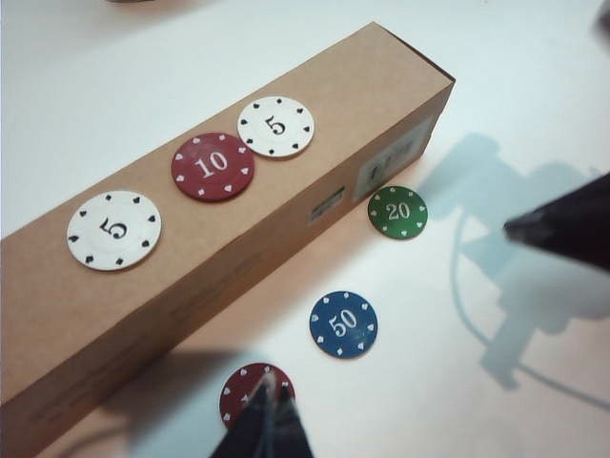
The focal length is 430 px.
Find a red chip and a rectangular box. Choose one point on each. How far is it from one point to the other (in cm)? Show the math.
Red chip: pixel (247, 383), depth ≈ 22.5 cm
Rectangular box: pixel (353, 105), depth ≈ 22.9 cm
Difference in the image plane ≈ 15.6 cm
Depth difference = 22.9 - 22.5 = 0.4 cm
Straight-line distance = √(difference in the image plane² + depth difference²) = √(15.6² + 0.4²) = 15.6 cm
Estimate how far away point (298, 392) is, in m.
0.226
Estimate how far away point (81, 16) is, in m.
0.337
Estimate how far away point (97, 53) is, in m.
0.321
